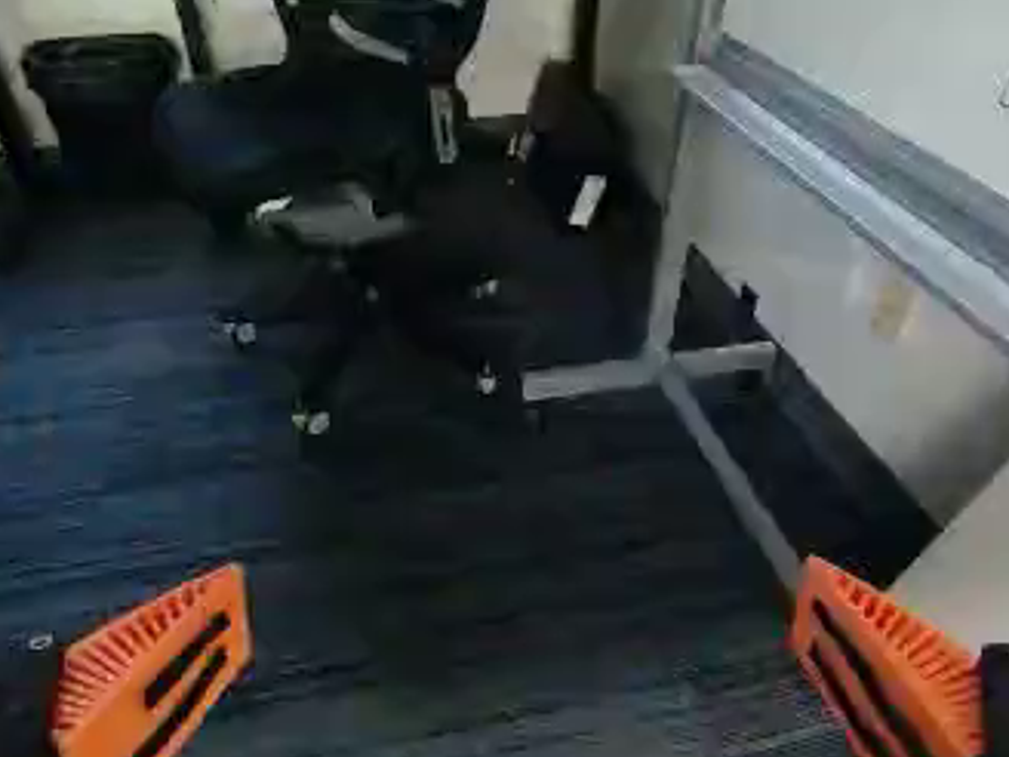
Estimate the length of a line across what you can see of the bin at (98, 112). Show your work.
Actual size ≈ 43.4 cm
Edge pixels: (98, 35), (98, 195)
Size in the image = 195 - 35 = 160 px
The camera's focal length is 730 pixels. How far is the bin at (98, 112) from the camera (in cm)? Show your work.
Depth = focal length · actual size / size in the image = 730 · 43.4 / 160 = 198.0 cm
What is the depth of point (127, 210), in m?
2.126
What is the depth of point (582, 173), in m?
2.085
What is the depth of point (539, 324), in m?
1.737
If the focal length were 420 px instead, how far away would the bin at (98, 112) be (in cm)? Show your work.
Depth = focal length · actual size / size in the image = 420 · 43.4 / 160 = 113.9 cm
